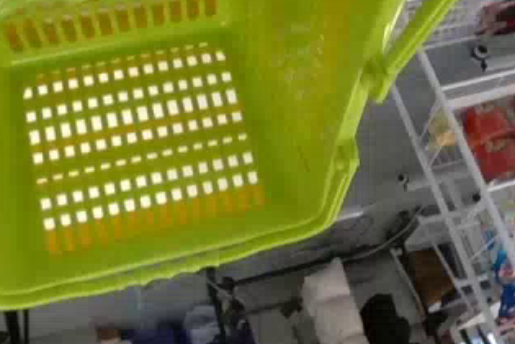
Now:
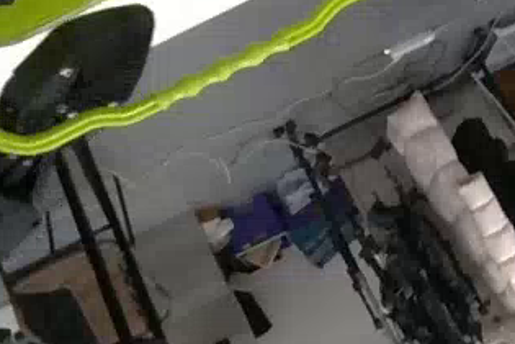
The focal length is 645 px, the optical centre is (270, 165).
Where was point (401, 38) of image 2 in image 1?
hidden
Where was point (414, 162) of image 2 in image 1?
[321, 327]
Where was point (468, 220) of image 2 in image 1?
out of view
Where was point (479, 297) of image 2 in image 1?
out of view
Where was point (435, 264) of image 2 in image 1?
out of view
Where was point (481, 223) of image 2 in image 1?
out of view
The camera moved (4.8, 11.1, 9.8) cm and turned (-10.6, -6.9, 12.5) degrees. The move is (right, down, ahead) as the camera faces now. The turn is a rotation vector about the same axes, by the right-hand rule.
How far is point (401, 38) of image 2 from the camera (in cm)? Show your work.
In image 1: hidden, so can't triangulate
Estimated depth ≈ 305.6 cm
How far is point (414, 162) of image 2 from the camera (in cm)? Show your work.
In image 1: (321, 327)
Lens distortion: small
Corrected for the turn = (321, 327) rotated by (10.6, 6.9, -12.5) degrees = (418, 184)
Disparity in y = 184 − 162 = 22 px
Pixels from centre = 184 − 165 = 19 px
Depth = (focal length × move down − pixels from centre × move ahead) / disparity = (645 × 11.1 − 19 × 9.8) / 22 = (7159.5 − 186.2) / 22 = 6973.3 / 22 = 317.0 cm
